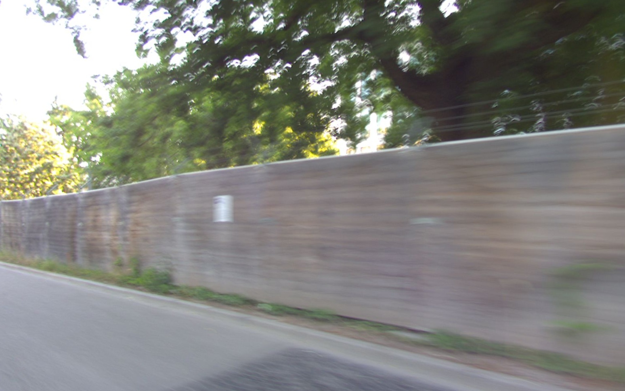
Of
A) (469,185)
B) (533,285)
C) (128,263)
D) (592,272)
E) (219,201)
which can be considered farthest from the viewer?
(128,263)

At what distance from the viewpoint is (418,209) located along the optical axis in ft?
15.4

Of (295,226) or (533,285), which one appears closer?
(533,285)

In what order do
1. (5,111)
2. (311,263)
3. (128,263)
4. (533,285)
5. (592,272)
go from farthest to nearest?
(5,111) → (128,263) → (311,263) → (533,285) → (592,272)

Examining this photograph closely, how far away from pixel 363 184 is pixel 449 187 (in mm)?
1063

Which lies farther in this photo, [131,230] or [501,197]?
[131,230]

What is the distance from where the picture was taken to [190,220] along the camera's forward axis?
714 centimetres

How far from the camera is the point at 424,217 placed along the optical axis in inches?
182

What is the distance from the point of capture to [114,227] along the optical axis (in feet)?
30.1

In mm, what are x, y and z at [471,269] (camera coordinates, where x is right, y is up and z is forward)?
(1635, -746, 4278)

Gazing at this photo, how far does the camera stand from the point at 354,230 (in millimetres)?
5158

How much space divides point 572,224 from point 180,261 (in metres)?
5.99

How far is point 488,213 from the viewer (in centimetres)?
425

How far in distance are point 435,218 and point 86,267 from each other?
29.8 feet

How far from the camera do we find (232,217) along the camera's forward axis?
645 cm

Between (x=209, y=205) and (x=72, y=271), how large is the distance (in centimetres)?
613

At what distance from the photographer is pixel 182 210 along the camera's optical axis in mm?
7271

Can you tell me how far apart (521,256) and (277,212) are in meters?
3.13

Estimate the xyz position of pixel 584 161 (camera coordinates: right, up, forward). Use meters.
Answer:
(2.40, 0.29, 3.79)

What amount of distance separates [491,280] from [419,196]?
1116mm

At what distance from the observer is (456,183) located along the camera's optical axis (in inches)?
175

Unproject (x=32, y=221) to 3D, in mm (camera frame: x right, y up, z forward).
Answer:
(-9441, -844, 12861)

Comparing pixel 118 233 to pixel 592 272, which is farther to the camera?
pixel 118 233
